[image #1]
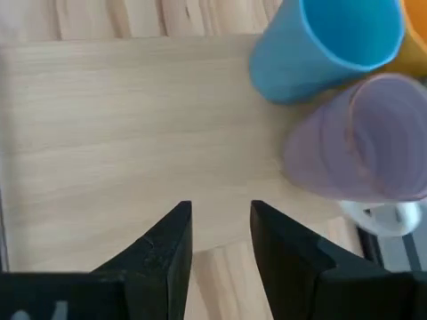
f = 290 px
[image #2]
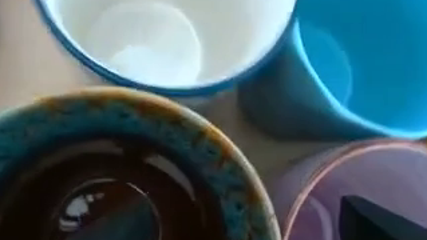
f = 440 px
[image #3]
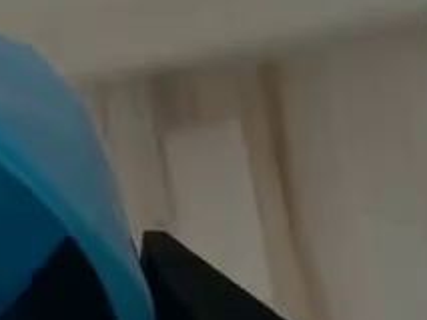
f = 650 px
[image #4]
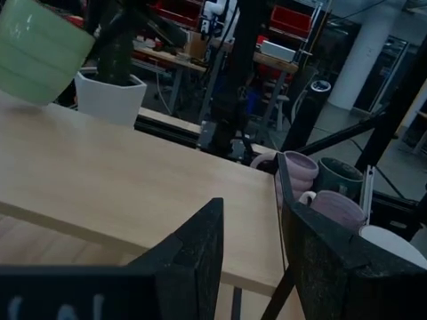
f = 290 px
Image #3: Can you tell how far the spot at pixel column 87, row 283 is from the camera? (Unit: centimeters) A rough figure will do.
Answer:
about 8 centimeters
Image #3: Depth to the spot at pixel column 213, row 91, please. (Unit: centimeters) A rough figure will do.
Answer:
about 28 centimeters
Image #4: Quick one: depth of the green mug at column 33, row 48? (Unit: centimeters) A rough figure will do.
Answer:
about 31 centimeters
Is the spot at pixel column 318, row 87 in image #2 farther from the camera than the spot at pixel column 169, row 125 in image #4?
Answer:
nope
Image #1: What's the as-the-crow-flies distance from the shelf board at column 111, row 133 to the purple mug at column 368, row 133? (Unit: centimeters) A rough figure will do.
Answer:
about 21 centimeters
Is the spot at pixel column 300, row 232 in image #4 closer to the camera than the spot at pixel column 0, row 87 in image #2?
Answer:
yep
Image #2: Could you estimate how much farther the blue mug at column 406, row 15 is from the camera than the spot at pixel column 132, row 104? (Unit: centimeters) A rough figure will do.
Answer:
about 8 centimeters
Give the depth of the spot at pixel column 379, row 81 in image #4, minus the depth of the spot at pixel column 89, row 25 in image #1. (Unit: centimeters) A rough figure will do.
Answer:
410 centimeters
